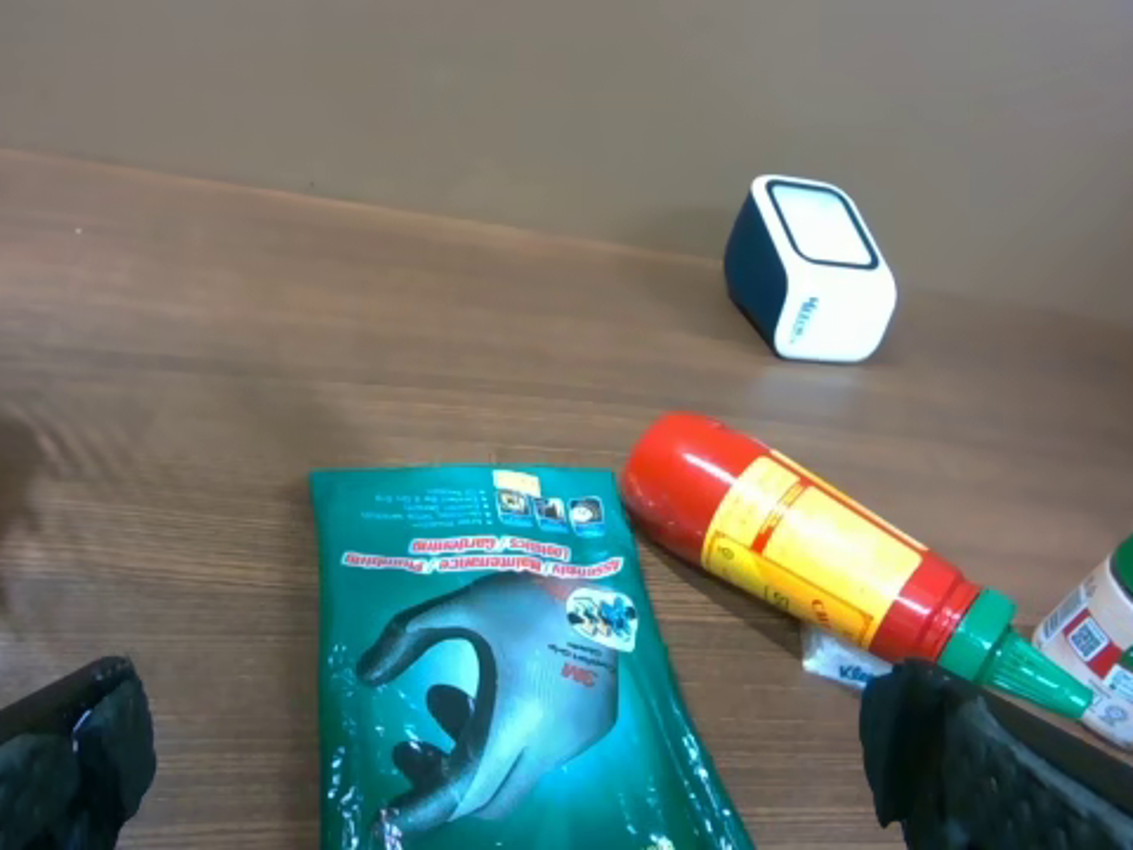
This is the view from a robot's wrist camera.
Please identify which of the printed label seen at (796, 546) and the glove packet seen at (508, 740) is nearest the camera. the glove packet
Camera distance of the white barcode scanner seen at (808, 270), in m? 0.507 m
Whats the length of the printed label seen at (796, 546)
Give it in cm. 7.1 cm
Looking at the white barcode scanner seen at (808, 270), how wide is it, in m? 0.119 m
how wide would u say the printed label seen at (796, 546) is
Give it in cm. 5.0 cm
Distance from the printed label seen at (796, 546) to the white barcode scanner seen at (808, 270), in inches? 10.7 in
